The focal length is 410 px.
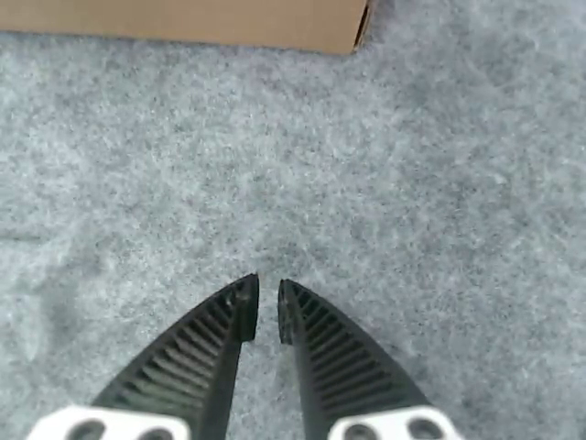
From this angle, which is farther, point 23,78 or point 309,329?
point 23,78

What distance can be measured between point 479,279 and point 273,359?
78mm

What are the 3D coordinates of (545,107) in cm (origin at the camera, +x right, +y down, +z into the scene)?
(9.3, -4.3, 15.8)

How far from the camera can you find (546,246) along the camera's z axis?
0.150 meters

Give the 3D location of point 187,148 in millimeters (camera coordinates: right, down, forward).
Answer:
(-44, -28, 158)

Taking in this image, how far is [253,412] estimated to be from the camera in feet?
0.444

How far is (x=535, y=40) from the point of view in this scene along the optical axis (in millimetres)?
163

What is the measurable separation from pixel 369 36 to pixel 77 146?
4.79 inches

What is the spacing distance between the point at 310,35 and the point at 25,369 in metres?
0.154

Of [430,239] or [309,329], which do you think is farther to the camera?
[430,239]

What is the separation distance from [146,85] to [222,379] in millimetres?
120

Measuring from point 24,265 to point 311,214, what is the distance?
4.17 inches

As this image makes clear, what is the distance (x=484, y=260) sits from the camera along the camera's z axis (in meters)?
0.149

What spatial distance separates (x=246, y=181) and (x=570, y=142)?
123mm

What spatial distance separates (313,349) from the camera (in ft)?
0.330

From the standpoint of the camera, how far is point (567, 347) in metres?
0.144

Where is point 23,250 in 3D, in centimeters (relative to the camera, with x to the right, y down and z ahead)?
(-10.2, 1.1, 15.1)

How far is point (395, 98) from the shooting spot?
0.160 m

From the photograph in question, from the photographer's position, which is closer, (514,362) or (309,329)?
(309,329)

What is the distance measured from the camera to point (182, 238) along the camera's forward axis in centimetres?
15.3

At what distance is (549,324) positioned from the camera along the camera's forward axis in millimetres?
146
